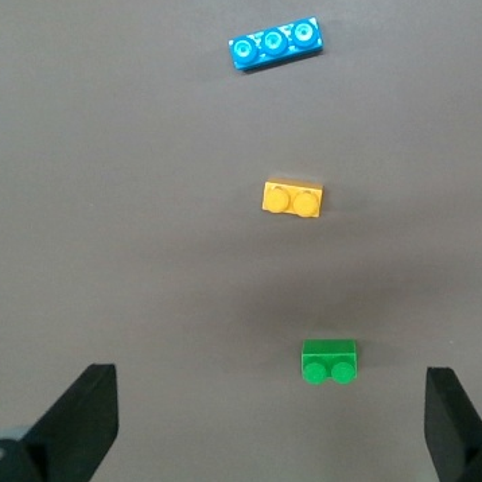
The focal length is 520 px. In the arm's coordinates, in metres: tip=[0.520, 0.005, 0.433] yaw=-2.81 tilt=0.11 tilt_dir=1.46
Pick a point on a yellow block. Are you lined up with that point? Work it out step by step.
Yellow block: pixel (292, 198)
Spot straight below the gripper: (316, 163)
Error right in the image: about -0.025 m
Error up in the image: about -0.032 m
Image right, in the arm's axes = (cos(yaw), sin(yaw)) = (cos(-2.81), sin(-2.81)) = (-0.946, -0.326)
Image up, in the arm's axes = (-sin(yaw), cos(yaw)) = (0.326, -0.946)
Move = error right * image right + error up * image up = -0.025 * (-0.946, -0.326) + (-0.032) * (0.326, -0.946) = (0.013, 0.038) m
Target = tip + move = (0.520, 0.005) + (0.013, 0.038) = (0.533, 0.043) m
Distance to move = sqrt(0.013^2 + 0.038^2) = 0.040 m
Lined up (within 0.02 m)? 0.040 >= 0.02, so no
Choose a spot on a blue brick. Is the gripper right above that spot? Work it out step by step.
Blue brick: pixel (275, 45)
Spot straight below the gripper: (316, 163)
Error right in the image: about -0.039 m
Error up in the image: about 0.130 m
Image right, in the arm's axes = (cos(yaw), sin(yaw)) = (cos(-2.81), sin(-2.81)) = (-0.946, -0.326)
Image up, in the arm's axes = (-sin(yaw), cos(yaw)) = (0.326, -0.946)
Move = error right * image right + error up * image up = -0.039 * (-0.946, -0.326) + 0.130 * (0.326, -0.946) = (0.079, -0.110) m
Target = tip + move = (0.520, 0.005) + (0.079, -0.110) = (0.599, -0.105) m
Distance to move = sqrt(0.079^2 + (-0.110)^2) = 0.135 m
Lined up (within 0.02 m)? 0.135 >= 0.02, so no
